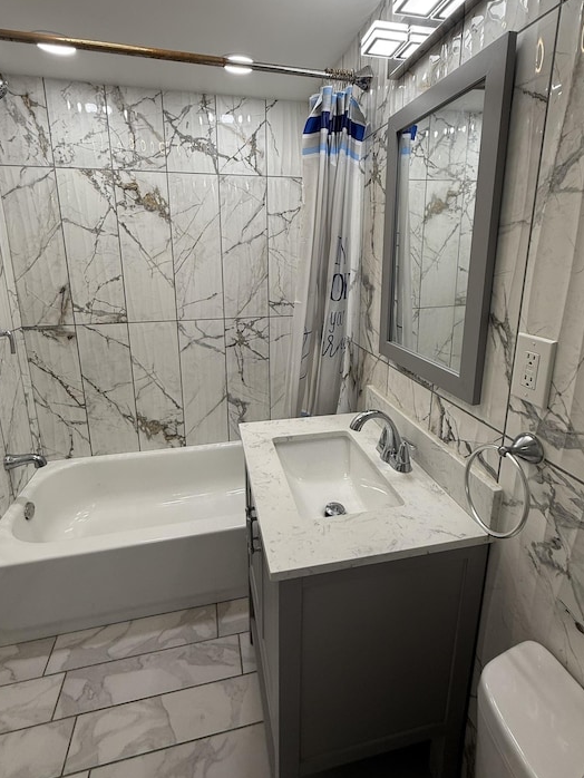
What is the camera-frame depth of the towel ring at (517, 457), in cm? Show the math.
Edges: (511, 440), (510, 538)
Real size parallel to the image plane ≈ 20.4 cm
Size in pixels = √((511 - 510)² + (538 - 440)²) = 98 px
Focal length ≈ 390 px
Depth = focal length × real size / size in pixels = 390 × 20.4 / 98 = 81.2 cm
